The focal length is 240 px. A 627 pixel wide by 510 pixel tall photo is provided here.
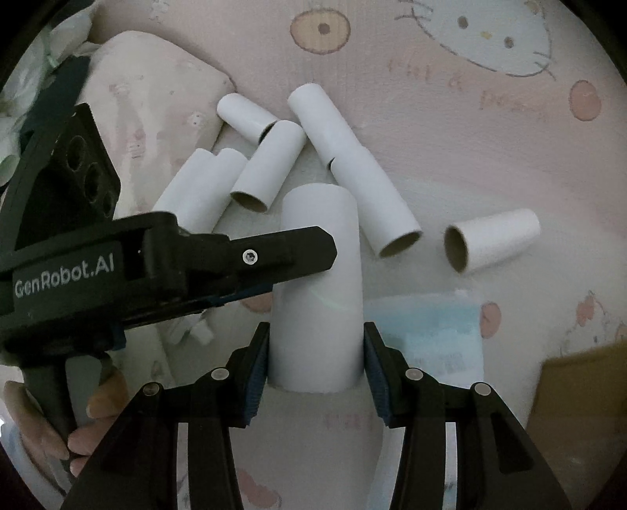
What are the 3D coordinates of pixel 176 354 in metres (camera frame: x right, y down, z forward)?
(-0.139, 0.092, 0.202)

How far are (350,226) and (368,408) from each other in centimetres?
14.7

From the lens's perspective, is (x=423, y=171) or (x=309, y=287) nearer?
(x=309, y=287)

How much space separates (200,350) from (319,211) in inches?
7.08

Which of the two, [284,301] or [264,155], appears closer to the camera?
[284,301]

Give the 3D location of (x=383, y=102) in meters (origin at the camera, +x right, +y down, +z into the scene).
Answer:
(0.078, -0.181, 0.223)

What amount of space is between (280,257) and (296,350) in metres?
0.04

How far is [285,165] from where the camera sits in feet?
0.76

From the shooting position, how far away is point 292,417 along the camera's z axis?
0.562ft

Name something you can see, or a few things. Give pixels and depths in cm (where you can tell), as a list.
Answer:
- pale pillow (157,106): 22.3 cm
- light blue packet (435,330)
- pink cartoon-print blanket (451,130): 22.1 cm
- brown cardboard box (580,388)

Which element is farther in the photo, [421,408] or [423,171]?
[423,171]

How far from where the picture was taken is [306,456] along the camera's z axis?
0.16m

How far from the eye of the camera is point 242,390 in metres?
0.07

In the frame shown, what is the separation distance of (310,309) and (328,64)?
0.26 meters

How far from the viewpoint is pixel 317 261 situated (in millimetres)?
91

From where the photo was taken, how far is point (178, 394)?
6.5cm

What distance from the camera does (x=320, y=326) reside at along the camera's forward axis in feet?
0.31

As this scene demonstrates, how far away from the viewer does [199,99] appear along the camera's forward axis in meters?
0.24
